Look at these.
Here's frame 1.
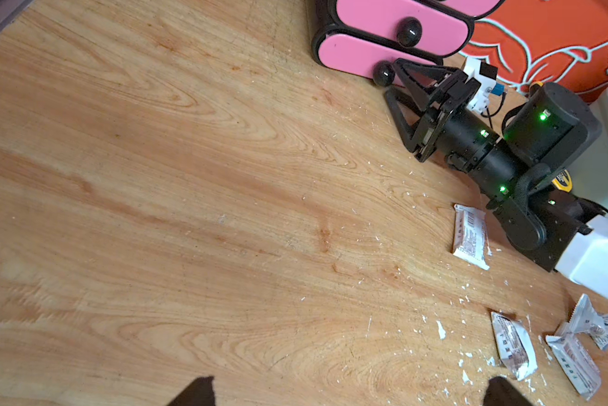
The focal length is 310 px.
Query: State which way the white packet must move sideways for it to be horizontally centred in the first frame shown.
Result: left
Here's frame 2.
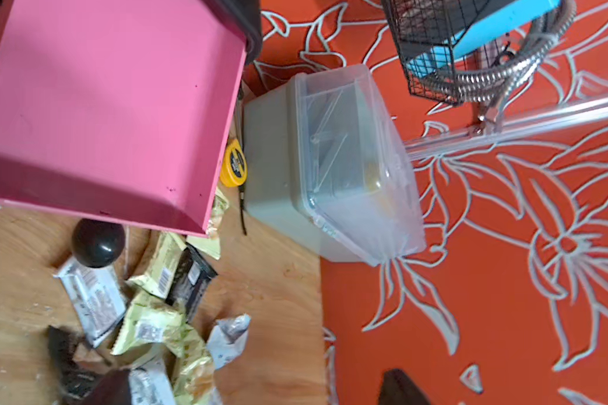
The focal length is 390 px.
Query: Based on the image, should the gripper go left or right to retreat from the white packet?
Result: right
